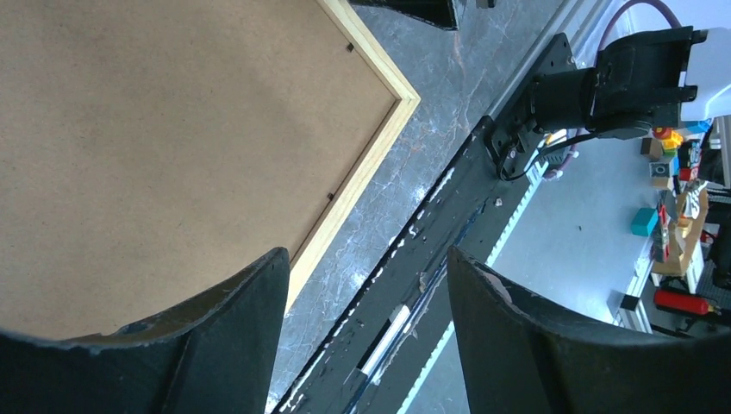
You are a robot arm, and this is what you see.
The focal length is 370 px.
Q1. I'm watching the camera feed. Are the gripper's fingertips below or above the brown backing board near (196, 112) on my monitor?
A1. below

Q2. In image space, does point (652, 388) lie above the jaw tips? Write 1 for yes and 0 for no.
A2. 0

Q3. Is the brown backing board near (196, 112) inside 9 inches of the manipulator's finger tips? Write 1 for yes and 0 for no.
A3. 1

